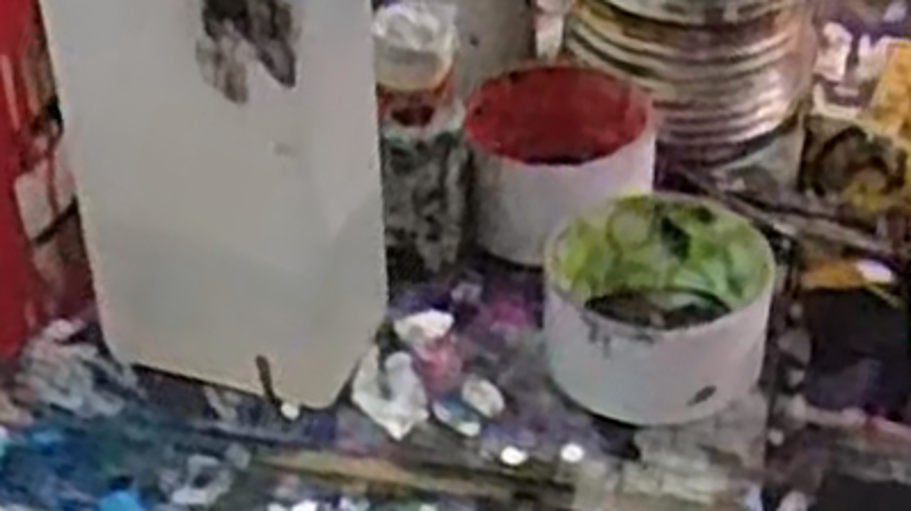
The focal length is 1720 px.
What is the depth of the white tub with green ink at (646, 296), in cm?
64.4
